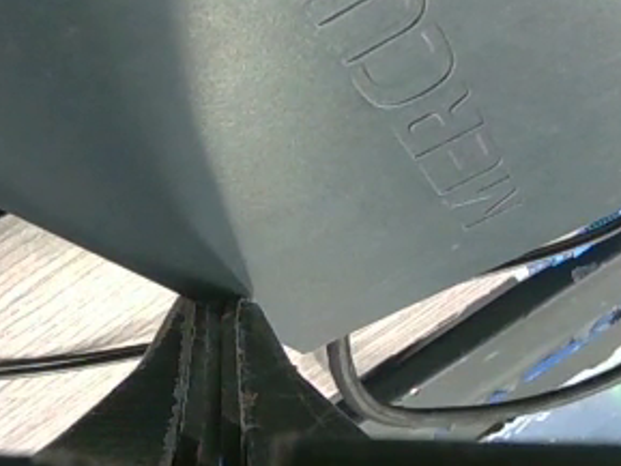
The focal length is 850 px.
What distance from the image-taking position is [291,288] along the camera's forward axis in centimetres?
14.3

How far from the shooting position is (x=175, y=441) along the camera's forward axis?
0.265 ft

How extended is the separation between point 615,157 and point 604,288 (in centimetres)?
20.9

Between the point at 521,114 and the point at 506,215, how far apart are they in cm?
3.0

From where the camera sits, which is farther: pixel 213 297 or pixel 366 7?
pixel 213 297

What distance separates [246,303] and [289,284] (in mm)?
10

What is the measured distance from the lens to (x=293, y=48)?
93 millimetres

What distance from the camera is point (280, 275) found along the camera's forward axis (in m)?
0.138

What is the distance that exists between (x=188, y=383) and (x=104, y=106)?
0.034m

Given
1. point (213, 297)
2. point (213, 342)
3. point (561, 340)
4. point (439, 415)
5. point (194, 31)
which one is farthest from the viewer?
point (561, 340)

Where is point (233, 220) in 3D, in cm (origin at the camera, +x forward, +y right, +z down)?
(11.9, -1.1, -0.2)

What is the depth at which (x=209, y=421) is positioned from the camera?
88mm

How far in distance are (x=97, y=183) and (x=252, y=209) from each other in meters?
0.024

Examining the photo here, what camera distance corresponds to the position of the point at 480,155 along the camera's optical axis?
4.94 inches

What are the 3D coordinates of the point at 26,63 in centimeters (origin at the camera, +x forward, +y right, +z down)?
(8.1, -2.8, -1.7)

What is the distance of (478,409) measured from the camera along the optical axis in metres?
0.329

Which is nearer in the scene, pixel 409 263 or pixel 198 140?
pixel 198 140

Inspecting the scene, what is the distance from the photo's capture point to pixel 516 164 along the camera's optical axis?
5.16 inches

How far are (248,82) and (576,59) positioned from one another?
0.148 ft

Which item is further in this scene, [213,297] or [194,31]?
[213,297]

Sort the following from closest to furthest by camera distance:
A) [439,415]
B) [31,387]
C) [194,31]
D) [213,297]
1. [194,31]
2. [213,297]
3. [31,387]
4. [439,415]

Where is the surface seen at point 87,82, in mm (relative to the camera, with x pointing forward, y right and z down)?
(86, -23, -16)

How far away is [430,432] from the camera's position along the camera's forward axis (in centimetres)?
36.6
